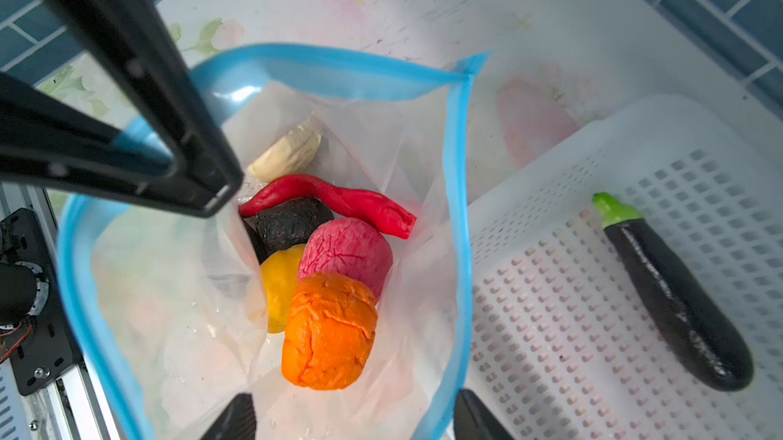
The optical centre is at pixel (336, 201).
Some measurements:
Prompt: Report x, y, z in centimetres for the black toy eggplant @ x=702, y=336, relative to the camera, with axes x right, y forward, z up.
Response: 27.4, 25.4, -8.3

Prompt: Estimate where the orange ball is relative to the camera in 3D, returning x, y, z in centimetres with axes x right, y forward, z up.
Response: -0.8, 16.8, -4.3

